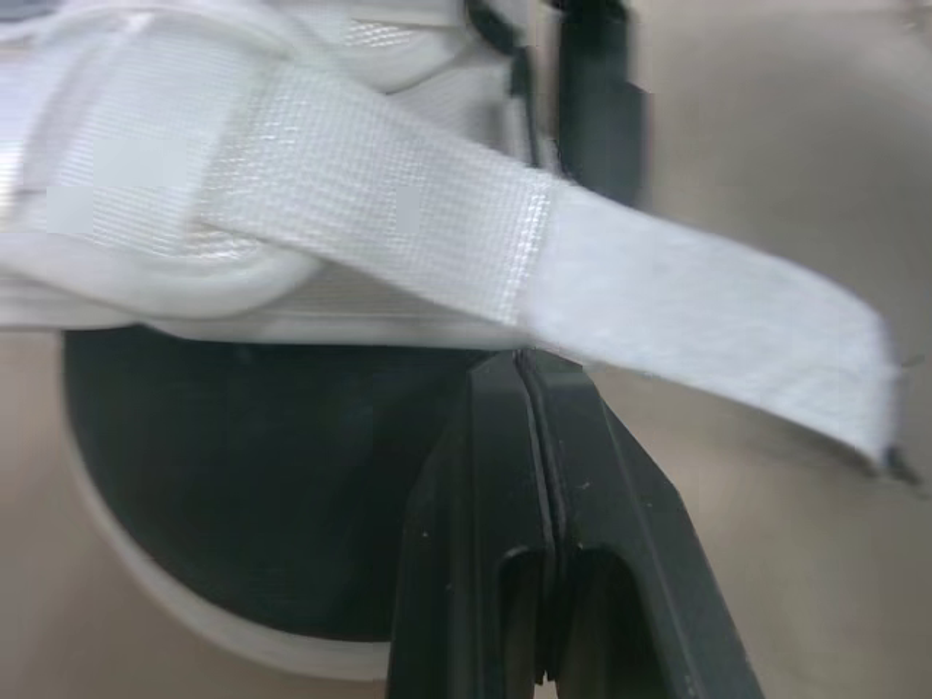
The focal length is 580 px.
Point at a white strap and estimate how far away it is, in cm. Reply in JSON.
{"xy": [169, 219], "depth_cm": 8.2}
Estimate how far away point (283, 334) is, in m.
0.093
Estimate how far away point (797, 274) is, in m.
0.101
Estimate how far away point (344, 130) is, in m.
0.085
